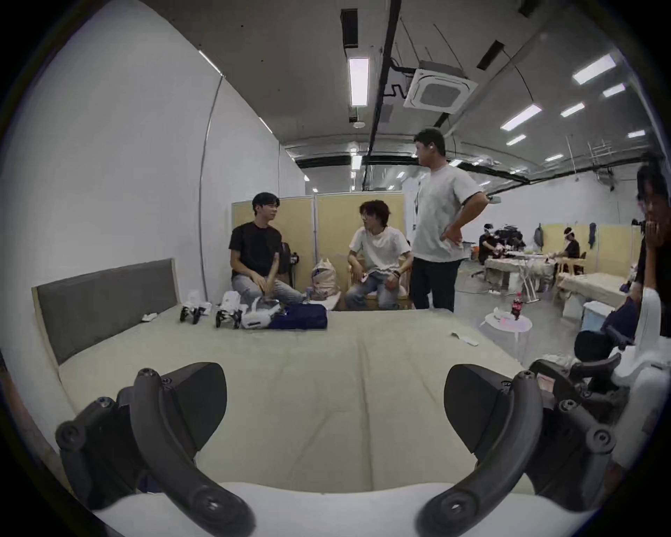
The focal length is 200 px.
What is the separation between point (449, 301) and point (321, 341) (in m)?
0.93

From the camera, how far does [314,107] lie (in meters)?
4.69

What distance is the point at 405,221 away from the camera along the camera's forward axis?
197.1 centimetres

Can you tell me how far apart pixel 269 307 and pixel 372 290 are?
957mm

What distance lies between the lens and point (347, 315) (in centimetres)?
112.3

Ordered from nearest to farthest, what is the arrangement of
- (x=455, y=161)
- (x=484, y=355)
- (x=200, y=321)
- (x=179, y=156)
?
(x=484, y=355) → (x=200, y=321) → (x=179, y=156) → (x=455, y=161)

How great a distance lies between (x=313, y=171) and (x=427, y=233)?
630.4cm

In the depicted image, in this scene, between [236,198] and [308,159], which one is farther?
[308,159]

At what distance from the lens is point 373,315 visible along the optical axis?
1101mm

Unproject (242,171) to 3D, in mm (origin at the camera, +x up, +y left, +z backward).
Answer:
(1349, 1276, -2334)

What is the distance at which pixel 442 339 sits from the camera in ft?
2.47

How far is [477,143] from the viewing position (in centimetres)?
519.2

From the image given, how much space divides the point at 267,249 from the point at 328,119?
19.651ft

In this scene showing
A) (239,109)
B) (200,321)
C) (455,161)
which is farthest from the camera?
(455,161)

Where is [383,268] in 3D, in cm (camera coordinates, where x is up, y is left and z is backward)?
(0.7, -42.7, -171.7)

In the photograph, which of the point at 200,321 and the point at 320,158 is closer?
the point at 200,321

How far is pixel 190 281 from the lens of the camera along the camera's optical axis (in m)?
1.48

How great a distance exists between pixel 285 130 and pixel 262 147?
4.03 m

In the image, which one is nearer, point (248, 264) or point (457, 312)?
point (248, 264)

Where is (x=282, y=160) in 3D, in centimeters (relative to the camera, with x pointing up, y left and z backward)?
(245.6, 118.1, -394.3)

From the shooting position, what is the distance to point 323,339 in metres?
0.84

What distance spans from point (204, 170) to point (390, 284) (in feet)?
6.85

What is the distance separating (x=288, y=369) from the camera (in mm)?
617
